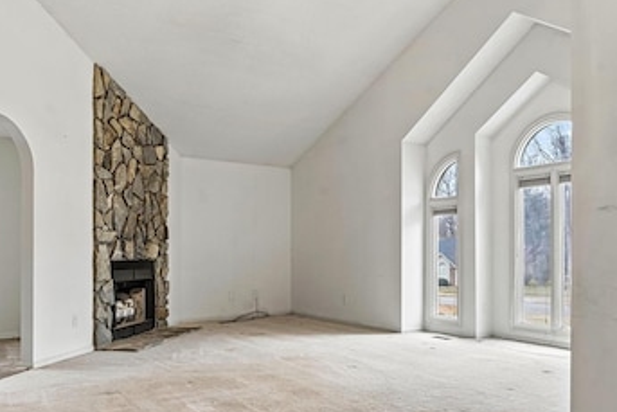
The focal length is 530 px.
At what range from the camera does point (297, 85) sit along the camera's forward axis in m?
6.81

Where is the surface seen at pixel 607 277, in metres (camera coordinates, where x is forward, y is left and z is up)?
(2.58, -1.52, -0.37)

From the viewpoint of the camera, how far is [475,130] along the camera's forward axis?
6155 mm

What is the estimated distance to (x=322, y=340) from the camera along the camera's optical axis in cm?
596

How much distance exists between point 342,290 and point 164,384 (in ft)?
12.3

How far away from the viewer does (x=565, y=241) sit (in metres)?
5.45

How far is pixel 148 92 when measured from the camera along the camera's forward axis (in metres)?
6.48

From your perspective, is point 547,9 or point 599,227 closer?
point 599,227

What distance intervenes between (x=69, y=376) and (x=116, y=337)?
164cm

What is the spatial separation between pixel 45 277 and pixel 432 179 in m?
4.45

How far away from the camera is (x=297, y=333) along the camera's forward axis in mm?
6485

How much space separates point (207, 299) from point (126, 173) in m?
2.43

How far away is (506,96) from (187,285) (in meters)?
4.94

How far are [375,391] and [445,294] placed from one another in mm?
3046

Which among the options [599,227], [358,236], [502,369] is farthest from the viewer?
[358,236]

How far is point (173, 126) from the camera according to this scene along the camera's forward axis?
7.18m

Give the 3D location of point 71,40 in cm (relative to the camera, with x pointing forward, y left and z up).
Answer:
(547, 226, 156)

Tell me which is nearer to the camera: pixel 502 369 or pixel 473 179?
pixel 502 369

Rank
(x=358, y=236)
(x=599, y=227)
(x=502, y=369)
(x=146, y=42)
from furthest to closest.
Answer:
(x=358, y=236) → (x=146, y=42) → (x=502, y=369) → (x=599, y=227)

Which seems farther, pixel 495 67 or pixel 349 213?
pixel 349 213

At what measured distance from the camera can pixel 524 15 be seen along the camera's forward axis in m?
5.21

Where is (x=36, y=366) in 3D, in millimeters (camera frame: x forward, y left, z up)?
(4721, 2371, -1422)

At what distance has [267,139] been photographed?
7.83m
